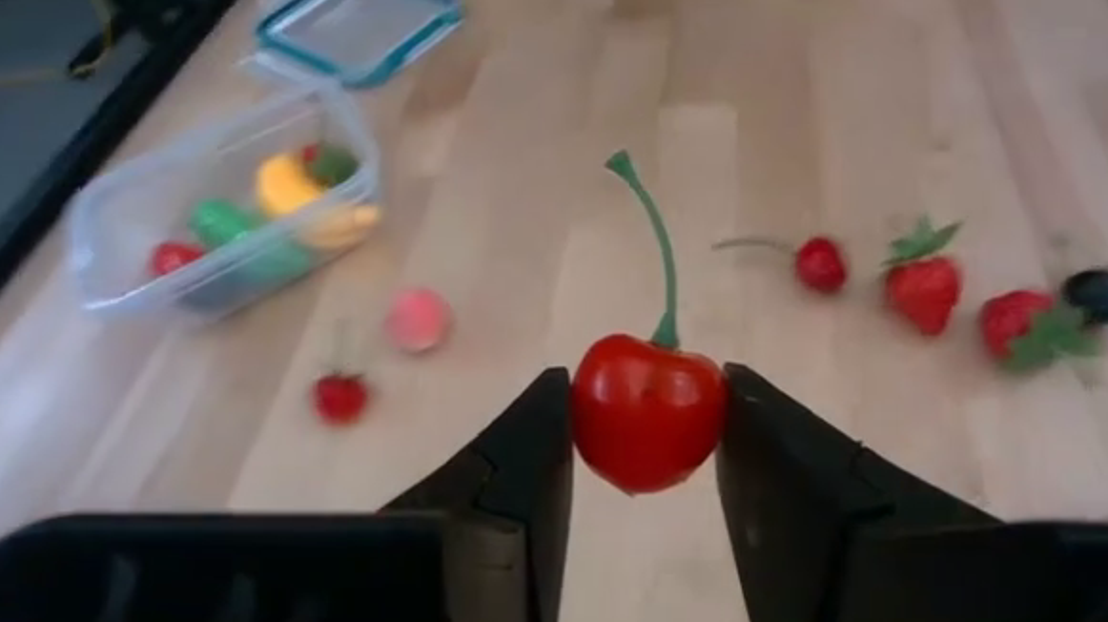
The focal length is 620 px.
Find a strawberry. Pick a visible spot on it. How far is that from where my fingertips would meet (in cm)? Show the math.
Where the fingertips would meet: pixel (631, 404), depth ~ 11.0 cm
Strawberry: pixel (922, 277), depth ~ 26.9 cm
Forward = object depth - fingertip depth = 26.9 - 11.0 = 15.9 cm
Right of the fingertips ~ 14.2 cm
Down from the fingertips ~ -2.7 cm
Straight-line distance = sqrt(forward**2 + right**2 + down**2) = sqrt(15.9**2 + 14.2**2 + (-2.7)**2) = 21.5 cm
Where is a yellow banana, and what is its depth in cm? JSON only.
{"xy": [287, 191], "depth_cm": 36.4}
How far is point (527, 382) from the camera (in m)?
0.303
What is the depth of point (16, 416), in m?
0.344
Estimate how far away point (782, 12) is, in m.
0.441
